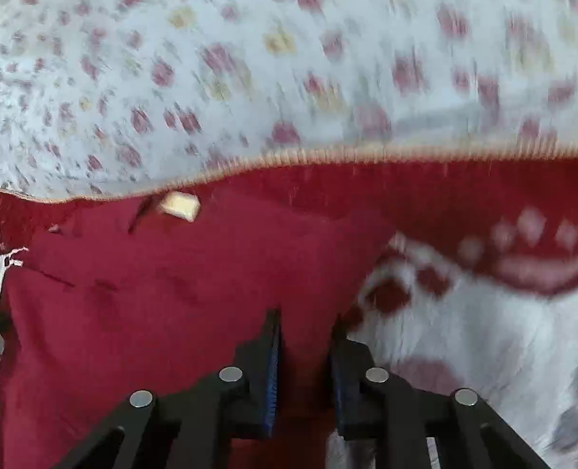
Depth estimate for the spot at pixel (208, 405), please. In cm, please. 6.2
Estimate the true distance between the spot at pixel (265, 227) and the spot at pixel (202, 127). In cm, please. 14.3
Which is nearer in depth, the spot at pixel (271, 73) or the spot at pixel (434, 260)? spot at pixel (434, 260)
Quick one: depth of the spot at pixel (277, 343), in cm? 9.0
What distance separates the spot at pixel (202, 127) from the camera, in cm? 26.0
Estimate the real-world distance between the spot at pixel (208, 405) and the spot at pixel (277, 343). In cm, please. 3.3
